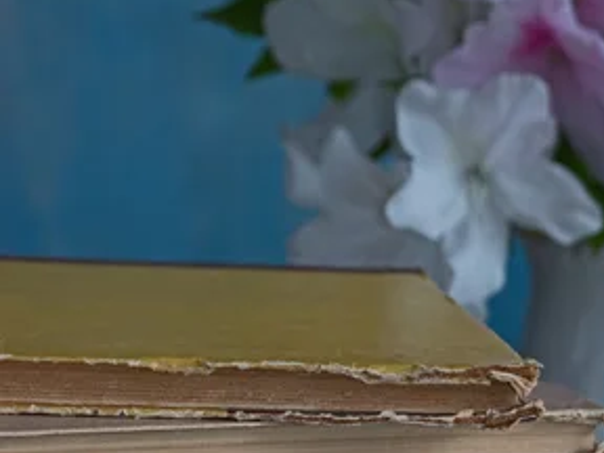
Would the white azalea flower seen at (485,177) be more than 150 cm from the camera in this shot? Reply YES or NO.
NO.
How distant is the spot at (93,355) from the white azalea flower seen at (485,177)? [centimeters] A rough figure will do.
35 cm.
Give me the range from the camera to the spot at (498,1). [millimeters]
983 mm.
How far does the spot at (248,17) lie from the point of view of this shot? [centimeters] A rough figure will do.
110 cm.
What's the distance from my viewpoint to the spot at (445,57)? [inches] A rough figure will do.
39 in.
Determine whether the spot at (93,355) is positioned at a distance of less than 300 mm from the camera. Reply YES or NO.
NO.
